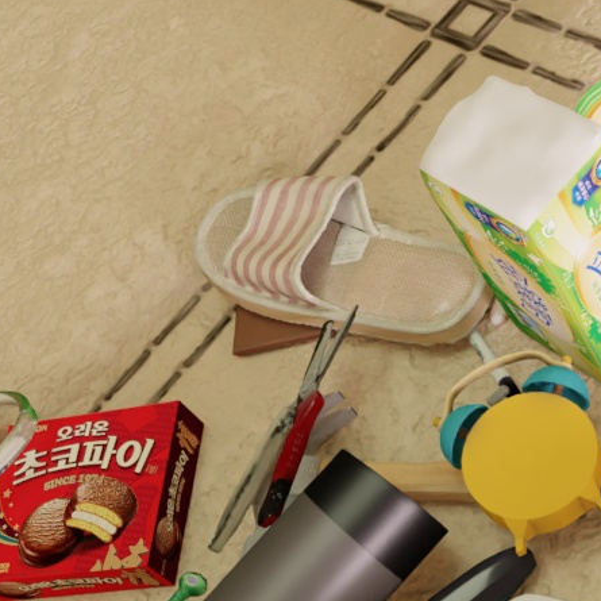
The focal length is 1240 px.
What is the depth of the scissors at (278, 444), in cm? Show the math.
Edge pixels: (351, 309), (226, 542)
Real size across the line of sight ≈ 17.6 cm
Size in pixels = √((351 - 226)² + (542 - 309)²) = 264 px
Depth = focal length · real size / size in pixels = 1240 · 17.6 / 264 = 82.7 cm
